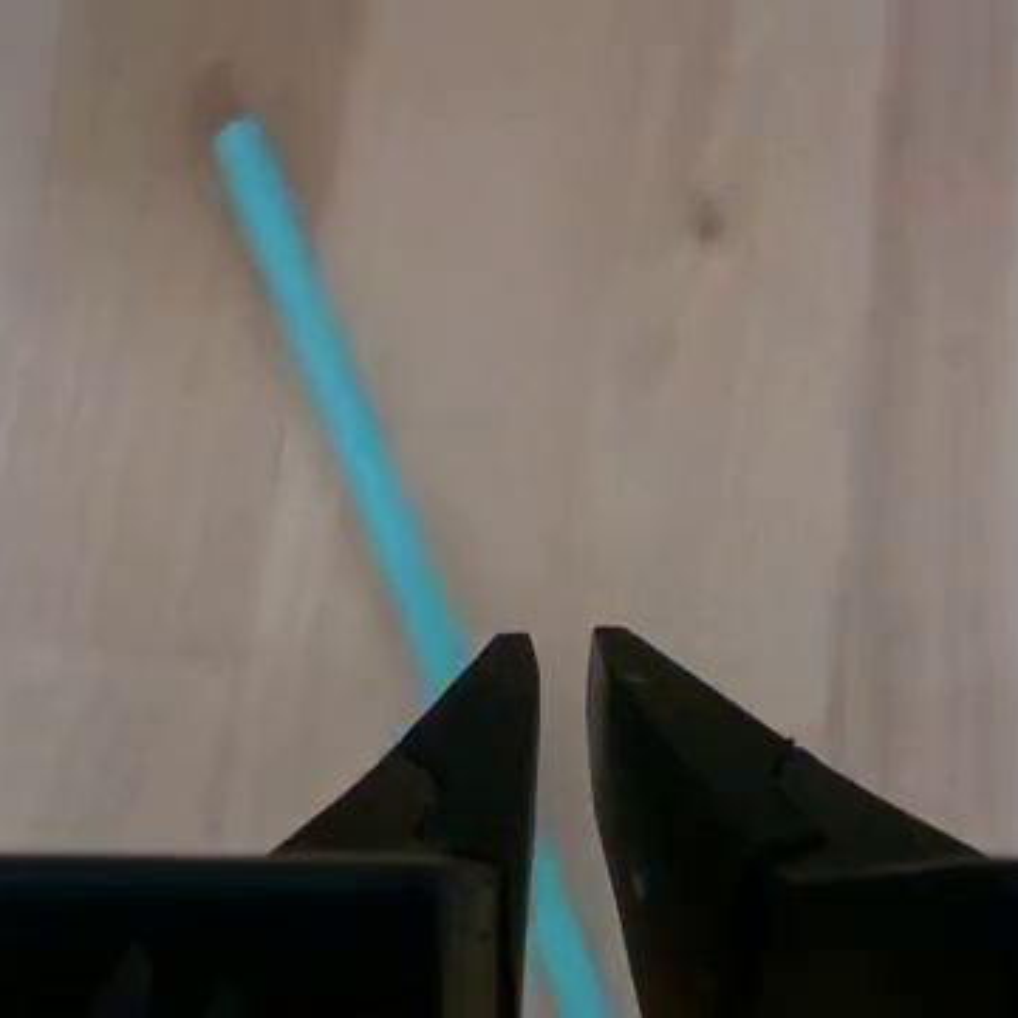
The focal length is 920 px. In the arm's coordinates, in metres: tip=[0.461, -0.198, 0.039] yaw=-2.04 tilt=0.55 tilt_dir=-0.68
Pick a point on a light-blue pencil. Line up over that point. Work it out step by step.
Light-blue pencil: at (255, 182)
Spot straight below the gripper: (491, 680)
Error right in the picture ≈ -0.038 m
Error up in the picture ≈ 0.078 m
Picture right, in the arm's axes = (cos(yaw), sin(yaw)) = (cos(-2.04), sin(-2.04)) = (-0.452, -0.892)
Picture up, in the arm's axes = (-sin(yaw), cos(yaw)) = (0.892, -0.452)
Move = error right · picture right + error up · picture up = -0.038 · (-0.452, -0.892) + 0.078 · (0.892, -0.452) = (0.087, -0.001) m
Goal = tip + move = (0.461, -0.198) + (0.087, -0.001) = (0.548, -0.199) m
Distance to move = √(0.087² + (-0.001)²) = 0.087 m
Already lined up (within 0.02 m)? 0.087 ≥ 0.02, so no
